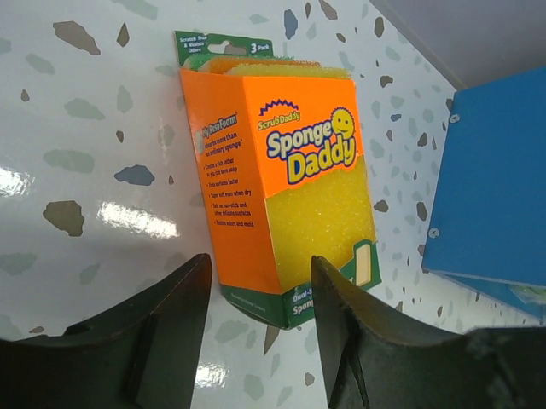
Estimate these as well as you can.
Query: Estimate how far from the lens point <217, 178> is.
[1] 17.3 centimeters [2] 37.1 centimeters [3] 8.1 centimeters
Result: 1
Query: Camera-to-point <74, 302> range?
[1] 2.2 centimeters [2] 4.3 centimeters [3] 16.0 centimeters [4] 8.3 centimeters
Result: 3
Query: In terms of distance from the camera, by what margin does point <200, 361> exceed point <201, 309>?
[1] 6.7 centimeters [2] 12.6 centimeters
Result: 1
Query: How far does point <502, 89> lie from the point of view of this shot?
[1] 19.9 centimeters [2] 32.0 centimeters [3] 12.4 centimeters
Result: 2
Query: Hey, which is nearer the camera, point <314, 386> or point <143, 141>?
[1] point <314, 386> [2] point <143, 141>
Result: 2
